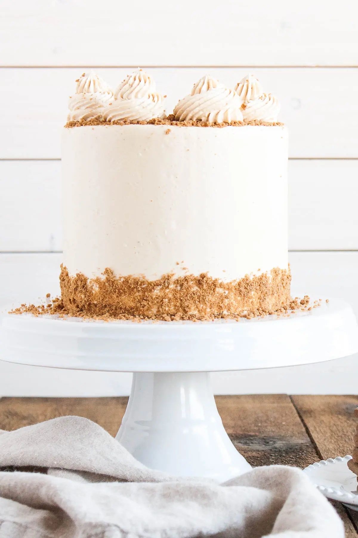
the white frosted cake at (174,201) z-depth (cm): 76.2
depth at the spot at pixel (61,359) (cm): 73.2
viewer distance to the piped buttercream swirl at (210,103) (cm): 77.8
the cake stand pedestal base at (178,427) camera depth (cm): 82.8
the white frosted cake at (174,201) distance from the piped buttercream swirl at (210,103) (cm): 8.0
